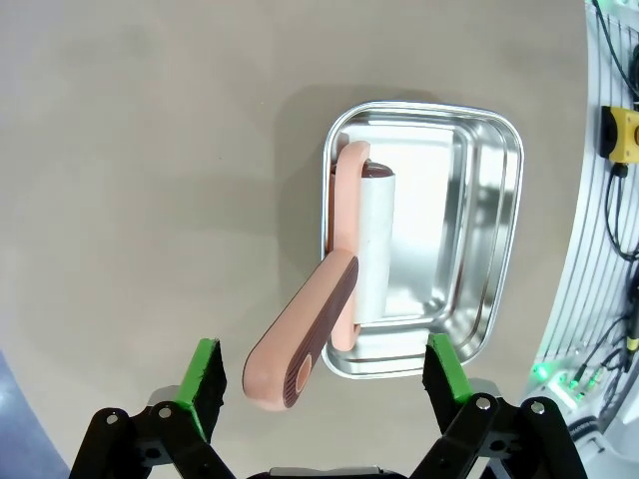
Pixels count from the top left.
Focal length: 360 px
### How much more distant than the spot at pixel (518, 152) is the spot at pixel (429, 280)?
The spot at pixel (429, 280) is farther by 3.6 in.

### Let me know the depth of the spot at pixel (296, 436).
Approximately 13.3 in.

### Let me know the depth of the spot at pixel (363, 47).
Approximately 8.6 in.

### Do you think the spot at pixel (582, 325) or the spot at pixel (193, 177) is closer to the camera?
Closer: the spot at pixel (193, 177)

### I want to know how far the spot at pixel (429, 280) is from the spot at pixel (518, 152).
Straight line: 5.1 in.

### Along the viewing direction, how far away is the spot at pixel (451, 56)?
Roughly 8.8 in.

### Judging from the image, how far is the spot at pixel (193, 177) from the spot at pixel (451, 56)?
Approximately 8.0 in.

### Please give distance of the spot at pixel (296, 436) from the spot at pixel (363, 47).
Looks like 14.0 in.

